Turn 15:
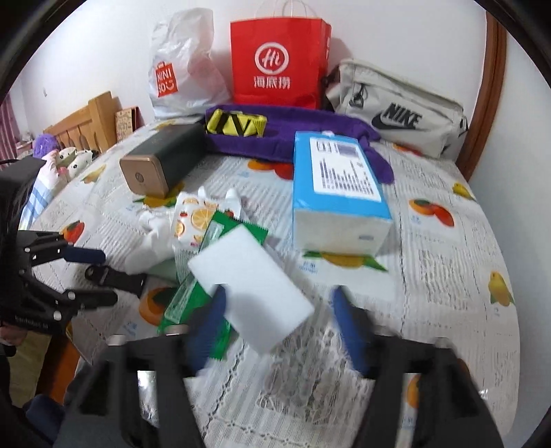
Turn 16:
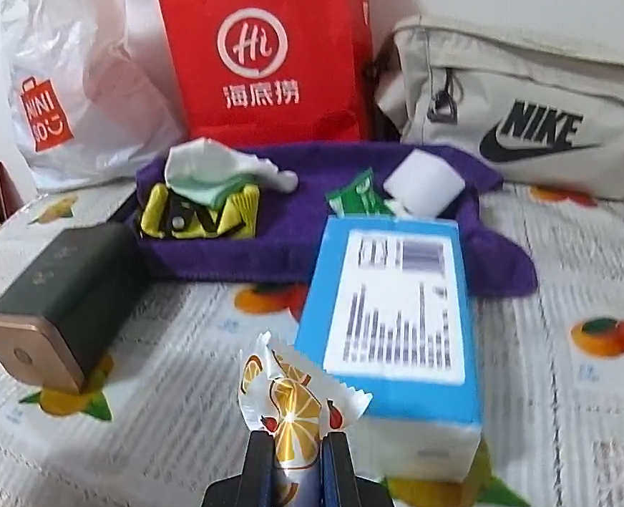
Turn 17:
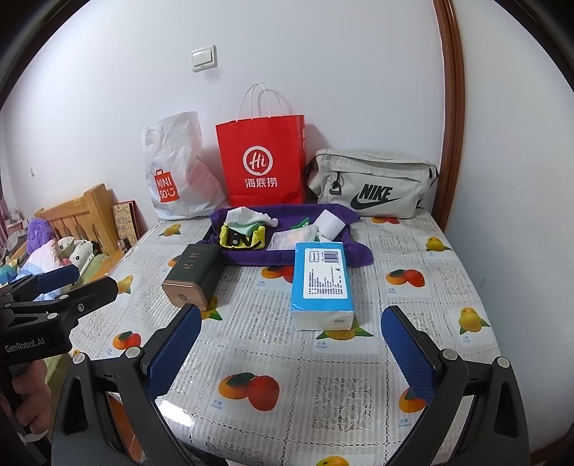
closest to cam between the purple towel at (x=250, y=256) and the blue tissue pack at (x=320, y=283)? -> The blue tissue pack sits closer.
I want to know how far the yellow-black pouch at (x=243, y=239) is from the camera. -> The yellow-black pouch at (x=243, y=239) sits about 19.5 inches away.
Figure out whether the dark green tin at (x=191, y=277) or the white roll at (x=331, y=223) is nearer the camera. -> Should be the dark green tin.
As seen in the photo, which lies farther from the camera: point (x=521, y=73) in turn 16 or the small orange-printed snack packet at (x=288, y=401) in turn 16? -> Point (x=521, y=73) in turn 16, by depth.
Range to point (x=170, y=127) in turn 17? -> 18.4 inches.
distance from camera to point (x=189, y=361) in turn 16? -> 11.0 inches or so.
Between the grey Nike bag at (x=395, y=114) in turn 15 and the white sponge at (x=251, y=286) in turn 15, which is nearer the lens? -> The white sponge, it seems.
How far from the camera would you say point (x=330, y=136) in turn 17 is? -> The camera is 24.5 inches from point (x=330, y=136) in turn 17.
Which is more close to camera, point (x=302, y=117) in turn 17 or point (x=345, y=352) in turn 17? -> Point (x=345, y=352) in turn 17 is the nearer one.
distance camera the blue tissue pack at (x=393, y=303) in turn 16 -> About 8.7 inches.
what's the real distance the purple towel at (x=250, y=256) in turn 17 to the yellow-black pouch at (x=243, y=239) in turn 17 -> Estimated: 3.0 inches.
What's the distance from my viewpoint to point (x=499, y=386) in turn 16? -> Looks like 9.4 inches.
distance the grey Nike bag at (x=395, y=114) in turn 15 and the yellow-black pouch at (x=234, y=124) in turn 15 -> That's roughly 13.7 inches.
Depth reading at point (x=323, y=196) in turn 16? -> Looks like 17.6 inches.
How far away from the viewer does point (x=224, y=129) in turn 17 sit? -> Close to 20.9 inches.
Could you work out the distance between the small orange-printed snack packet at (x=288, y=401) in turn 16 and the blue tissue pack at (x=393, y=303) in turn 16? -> That's roughly 4.8 inches.
